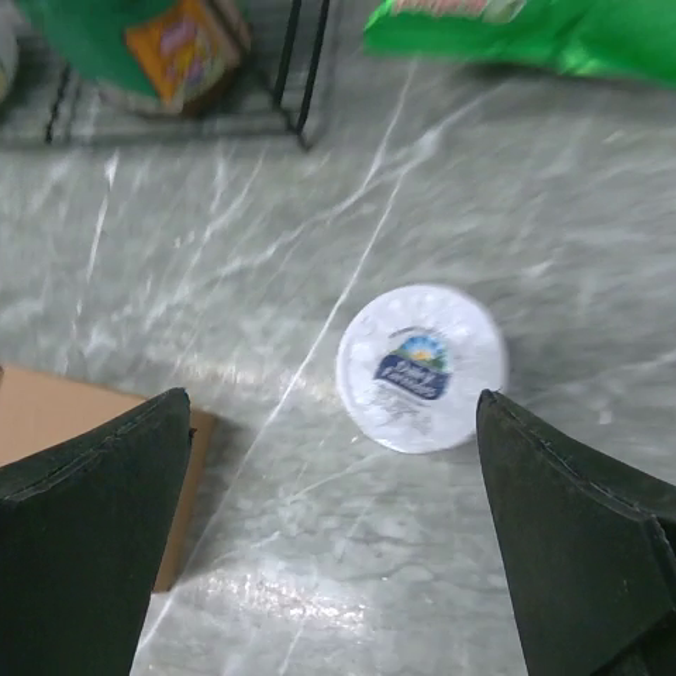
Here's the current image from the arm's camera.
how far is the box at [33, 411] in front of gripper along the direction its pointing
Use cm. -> 7.6
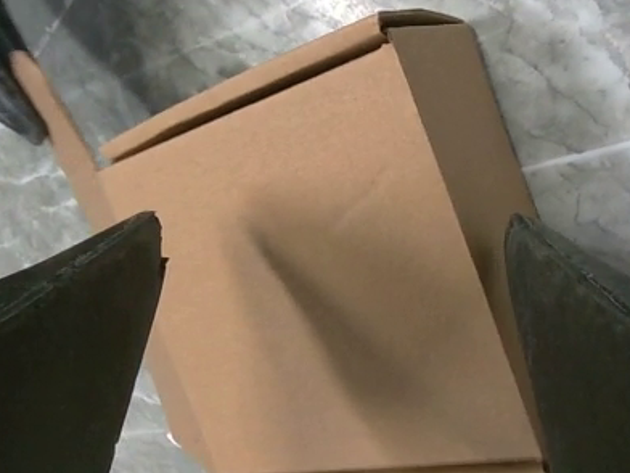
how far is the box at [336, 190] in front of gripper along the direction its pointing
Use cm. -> 0.8
